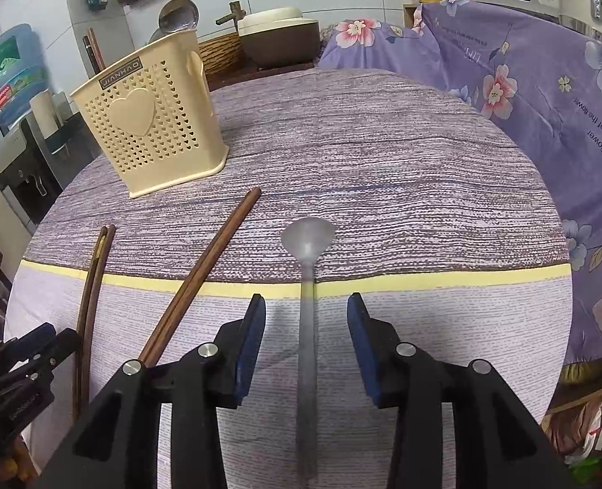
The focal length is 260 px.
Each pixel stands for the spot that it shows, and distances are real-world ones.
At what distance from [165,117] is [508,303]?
31.3 cm

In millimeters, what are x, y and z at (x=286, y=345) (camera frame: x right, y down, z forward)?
(-8, 54, 133)

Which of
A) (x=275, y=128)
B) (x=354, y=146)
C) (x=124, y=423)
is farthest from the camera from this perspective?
(x=275, y=128)

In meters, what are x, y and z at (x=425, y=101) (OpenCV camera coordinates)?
(0.181, -0.207, 0.309)

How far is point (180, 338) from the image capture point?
0.14 m

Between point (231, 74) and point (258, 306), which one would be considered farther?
point (231, 74)

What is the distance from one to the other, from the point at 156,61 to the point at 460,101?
15.53 inches

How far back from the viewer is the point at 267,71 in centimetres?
63.4

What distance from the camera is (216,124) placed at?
0.26 m

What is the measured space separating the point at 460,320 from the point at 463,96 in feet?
2.66

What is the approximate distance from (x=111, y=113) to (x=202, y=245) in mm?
173

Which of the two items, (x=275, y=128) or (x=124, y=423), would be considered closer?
(x=124, y=423)

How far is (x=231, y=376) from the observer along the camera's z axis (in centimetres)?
7.0

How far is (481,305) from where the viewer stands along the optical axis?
0.399ft

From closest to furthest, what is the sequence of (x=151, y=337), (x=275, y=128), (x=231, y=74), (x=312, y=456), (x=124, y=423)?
(x=124, y=423), (x=312, y=456), (x=151, y=337), (x=275, y=128), (x=231, y=74)

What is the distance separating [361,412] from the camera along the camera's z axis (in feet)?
0.33

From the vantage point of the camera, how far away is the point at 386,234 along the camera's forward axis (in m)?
0.17

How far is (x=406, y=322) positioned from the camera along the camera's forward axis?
12.7 centimetres

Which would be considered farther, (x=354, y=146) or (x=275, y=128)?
(x=275, y=128)

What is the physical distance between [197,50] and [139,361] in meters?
0.28

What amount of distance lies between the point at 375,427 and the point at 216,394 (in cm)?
7.7

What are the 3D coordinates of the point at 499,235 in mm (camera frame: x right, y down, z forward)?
(143, -5, 149)

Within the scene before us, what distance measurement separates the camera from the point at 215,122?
0.26 meters
